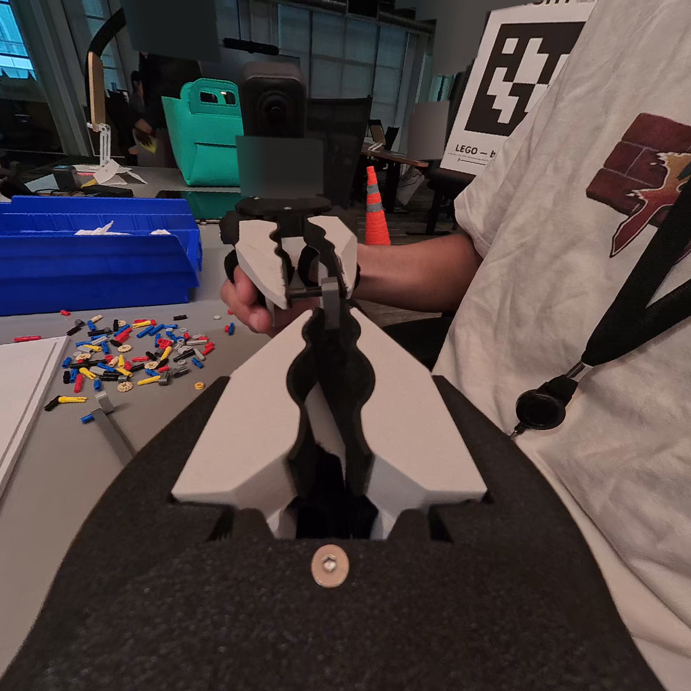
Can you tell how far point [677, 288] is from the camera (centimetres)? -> Around 19.1 centimetres.
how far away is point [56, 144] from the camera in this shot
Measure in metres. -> Roughly 4.578 metres from the viewpoint.
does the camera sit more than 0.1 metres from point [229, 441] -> No.
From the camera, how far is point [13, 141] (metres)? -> 4.140 metres or so.
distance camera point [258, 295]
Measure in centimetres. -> Somewhere near 22.9 centimetres.
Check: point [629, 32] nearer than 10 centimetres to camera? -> No.
